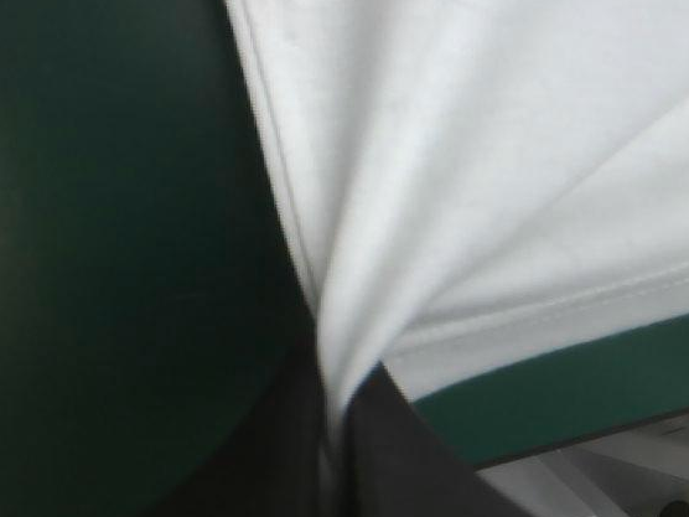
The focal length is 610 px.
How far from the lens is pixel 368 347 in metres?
0.110

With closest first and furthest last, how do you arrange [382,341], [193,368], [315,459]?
1. [315,459]
2. [382,341]
3. [193,368]

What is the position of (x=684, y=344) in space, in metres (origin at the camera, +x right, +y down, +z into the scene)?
(0.098, 0.024, 0.184)

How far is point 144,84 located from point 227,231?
0.039m

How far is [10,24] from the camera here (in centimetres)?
12.8

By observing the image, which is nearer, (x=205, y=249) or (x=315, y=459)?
(x=315, y=459)

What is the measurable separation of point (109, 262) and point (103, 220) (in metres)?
0.010

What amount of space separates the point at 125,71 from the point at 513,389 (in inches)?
5.10

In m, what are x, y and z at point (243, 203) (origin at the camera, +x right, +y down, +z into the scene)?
(-0.025, -0.013, 0.147)

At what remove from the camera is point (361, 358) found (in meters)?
0.105

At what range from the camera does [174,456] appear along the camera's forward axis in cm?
15.8

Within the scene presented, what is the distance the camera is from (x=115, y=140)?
13.8 centimetres

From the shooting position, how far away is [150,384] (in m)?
0.153

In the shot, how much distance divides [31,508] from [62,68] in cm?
10.6

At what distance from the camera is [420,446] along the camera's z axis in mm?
80

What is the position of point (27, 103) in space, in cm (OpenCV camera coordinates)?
(-7.0, -3.4, 13.2)

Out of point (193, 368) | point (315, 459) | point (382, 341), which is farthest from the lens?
point (193, 368)

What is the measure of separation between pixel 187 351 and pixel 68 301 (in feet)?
0.099

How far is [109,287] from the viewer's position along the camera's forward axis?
5.71 inches

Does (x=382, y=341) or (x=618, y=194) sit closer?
(x=382, y=341)

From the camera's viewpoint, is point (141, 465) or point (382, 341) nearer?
point (382, 341)

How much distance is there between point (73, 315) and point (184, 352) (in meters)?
0.027

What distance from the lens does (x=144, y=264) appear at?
0.478 feet
